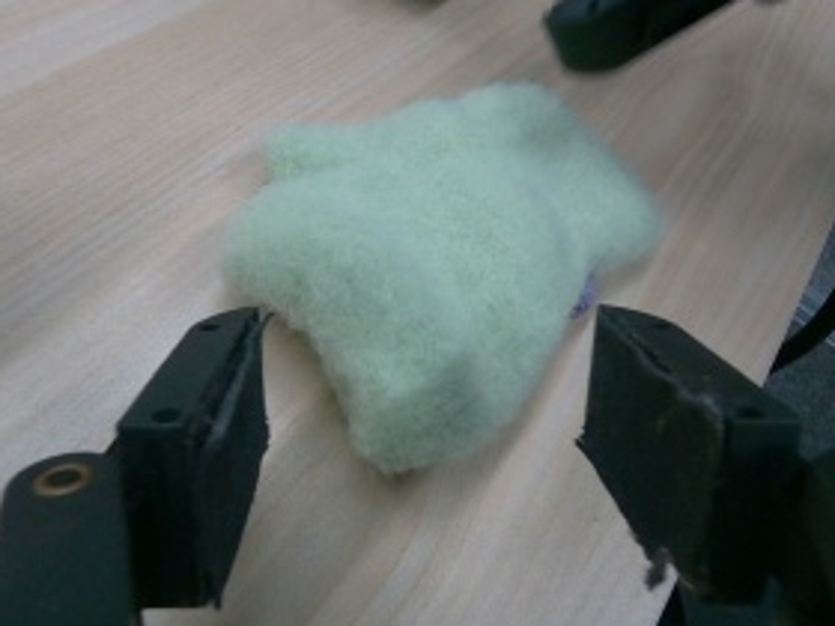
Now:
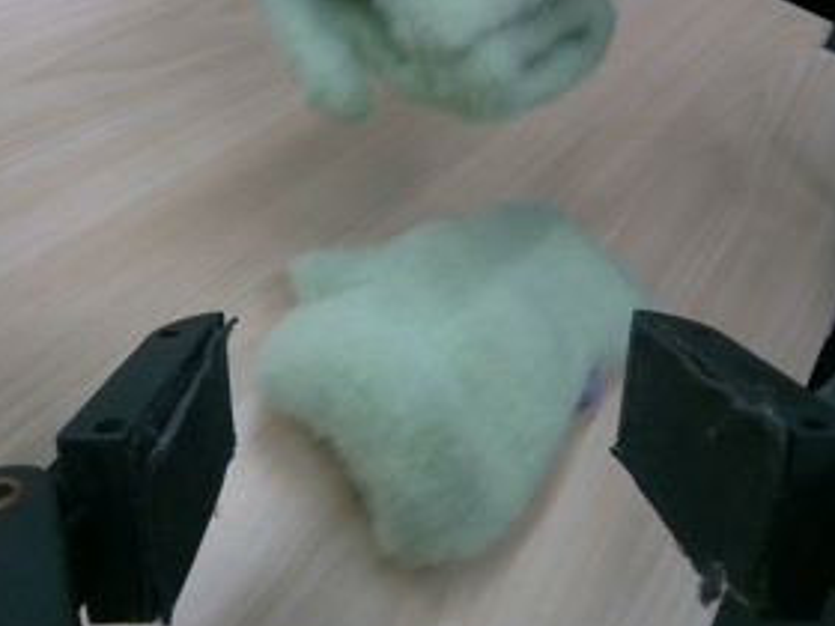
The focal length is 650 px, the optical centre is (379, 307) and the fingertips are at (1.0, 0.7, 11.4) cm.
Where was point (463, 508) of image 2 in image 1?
[452, 410]
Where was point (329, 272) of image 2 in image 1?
[307, 149]
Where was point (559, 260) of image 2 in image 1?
[560, 153]
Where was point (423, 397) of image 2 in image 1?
[413, 288]
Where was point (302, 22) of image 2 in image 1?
out of view
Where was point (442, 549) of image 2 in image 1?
[426, 454]
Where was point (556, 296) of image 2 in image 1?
[556, 190]
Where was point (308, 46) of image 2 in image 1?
out of view
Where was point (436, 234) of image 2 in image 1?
[428, 115]
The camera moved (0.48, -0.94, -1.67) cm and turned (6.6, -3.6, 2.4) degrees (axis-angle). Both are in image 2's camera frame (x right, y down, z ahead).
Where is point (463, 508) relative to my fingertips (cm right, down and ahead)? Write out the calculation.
Same point in image 1: (452, 410)
Lens distortion: small
Without the rotation = (452, 410) rotated by (-6.6, 3.6, -2.4) degrees = (502, 486)
Disparity in x = 502 - 463 = 39 px
Pixels from centre = 502 - 379 = 123 px
Depth = (focal length * move right - pixels from centre * move ahead) / disparity = (650 * 0.48 - 123 * (-1.67)) / 39 = (312 - (-205.41)) / 39 = 517.41 / 39 = 13.3 cm
Right of the camera = (x - centre x) * depth / focal length = (463 - 379) * 13.3 / 650 = 1.7 cm
Down from the camera = (y - centre y) * depth / focal length = (508 - 307) * 13.3 / 650 = 4.1 cm
From the fingertips = (right, down, depth) - fingertips = (1.7, 4.1, 13.3) - (1.0, 0.7, 11.4) = (0.7, 3.4, 1.9) cm
Would the fingertips close on that exact spot? no
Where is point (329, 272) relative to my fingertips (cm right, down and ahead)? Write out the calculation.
Same point in image 1: (307, 149)
Lens distortion: small
Without the rotation = (307, 149) rotated by (-6.6, 3.6, -2.4) degrees = (344, 229)
Disparity in y = 229 - 272 = -43 px
Pixels from centre = 229 - 307 = -78 px
Depth = (focal length * move down - pixels from centre * move ahead) / disparity = (650 * (-0.94) - (-78) * (-1.67)) / (-43) = (-611 - 130.26) / (-43) = -741.26 / (-43) = 17.2 cm
Right of the camera = (x - centre x) * depth / focal length = (329 - 379) * 17.2 / 650 = -1.3 cm
Down from the camera = (y - centre y) * depth / focal length = (272 - 307) * 17.2 / 650 = -0.9 cm
From the fingertips = (right, down, depth) - fingertips = (-1.3, -0.9, 17.2) - (1.0, 0.7, 11.4) = (-2.3, -1.6, 5.8) cm
Would the fingertips close on that exact spot? no
